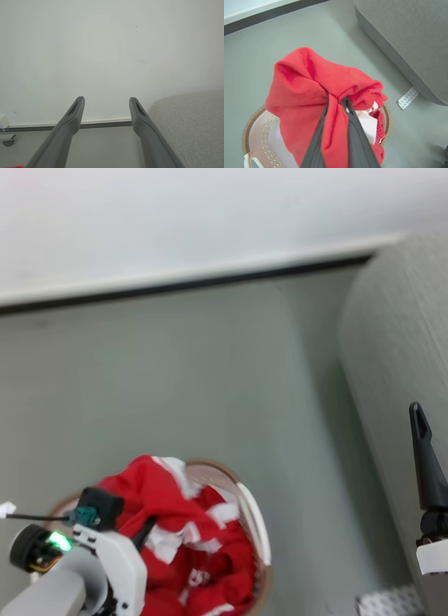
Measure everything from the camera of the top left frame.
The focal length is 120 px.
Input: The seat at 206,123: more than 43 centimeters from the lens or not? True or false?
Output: false
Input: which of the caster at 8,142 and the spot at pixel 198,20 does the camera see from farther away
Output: the caster at 8,142
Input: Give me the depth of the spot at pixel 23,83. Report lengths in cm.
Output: 68.0 centimeters
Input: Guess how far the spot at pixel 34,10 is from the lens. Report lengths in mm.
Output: 536 millimeters
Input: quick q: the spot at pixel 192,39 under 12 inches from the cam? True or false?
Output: false
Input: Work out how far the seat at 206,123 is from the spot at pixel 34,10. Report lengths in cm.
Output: 79.3 centimeters
